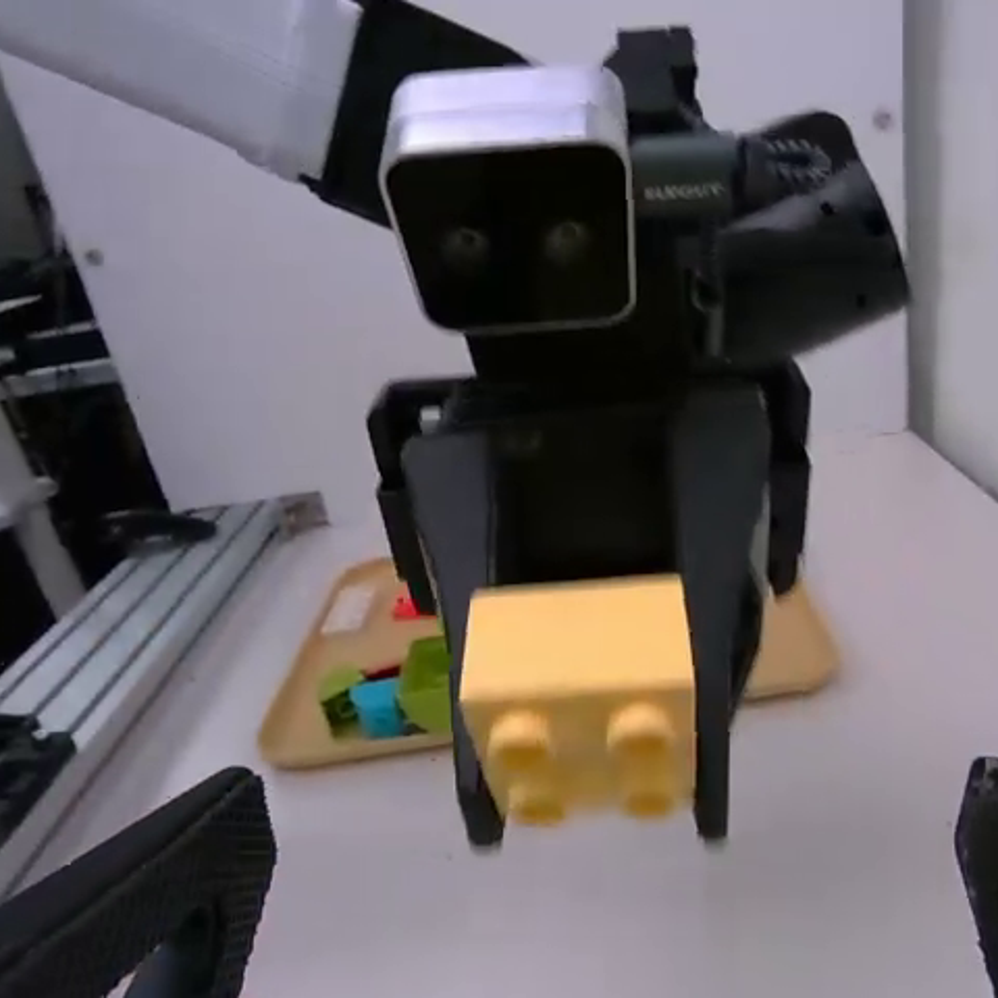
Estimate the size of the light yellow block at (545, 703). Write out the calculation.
Physical span ≈ 3.1 cm
Edge pixels: (462, 710), (692, 693)
Span in pixels = sqrt((692 - 462)^2 + (710 - 693)^2) = 231 px
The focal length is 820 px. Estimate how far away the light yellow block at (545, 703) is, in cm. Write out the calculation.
Depth = focal length * physical span / span in pixels = 820 * 3.1 / 231 = 11.0 cm
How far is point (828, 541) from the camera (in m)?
0.678
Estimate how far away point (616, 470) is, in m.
0.176
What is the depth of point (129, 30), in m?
0.213
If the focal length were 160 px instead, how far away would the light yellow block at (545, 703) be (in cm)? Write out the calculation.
Depth = focal length * physical span / span in pixels = 160 * 3.1 / 231 = 2.1 cm
